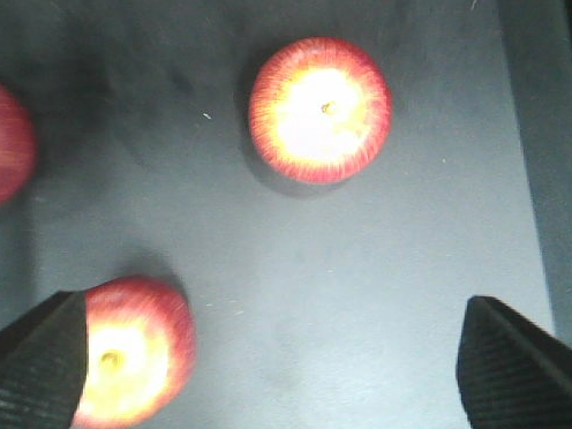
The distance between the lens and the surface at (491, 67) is 36.7 cm.
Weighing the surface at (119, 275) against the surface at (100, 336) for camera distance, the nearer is the surface at (100, 336).
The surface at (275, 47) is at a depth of 36.2 cm.
